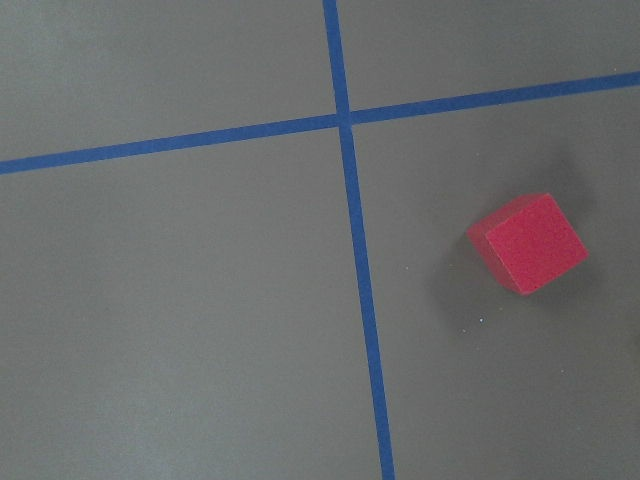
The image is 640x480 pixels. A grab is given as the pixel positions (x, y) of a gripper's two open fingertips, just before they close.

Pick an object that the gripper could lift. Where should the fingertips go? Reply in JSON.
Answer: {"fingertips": [[474, 200], [561, 282]]}

